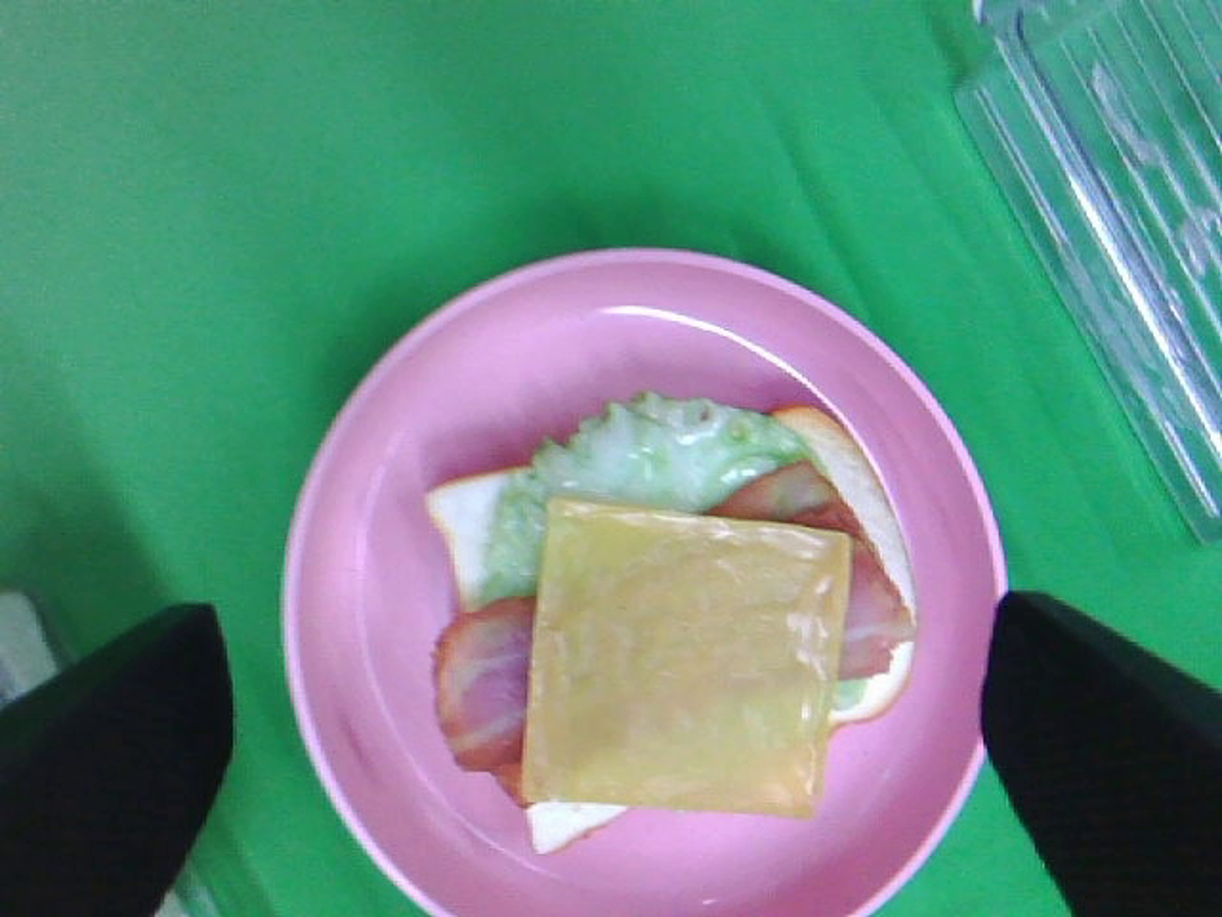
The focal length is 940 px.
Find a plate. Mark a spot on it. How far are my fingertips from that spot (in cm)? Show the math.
Where the fingertips would meet: at (606, 664), depth ~ 12.1 cm
Plate: at (562, 335), depth ~ 29.1 cm
Forward = object depth - fingertip depth = 29.1 - 12.1 = 17.0 cm
Right of the fingertips ~ -1.4 cm
Down from the fingertips ~ -5.7 cm
Total distance = sqrt(forward**2 + right**2 + down**2) = sqrt(17.0**2 + (-1.4)**2 + (-5.7)**2) = 18.0 cm
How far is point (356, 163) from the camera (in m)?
0.295
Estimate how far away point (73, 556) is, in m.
0.285
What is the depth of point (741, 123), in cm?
30.9
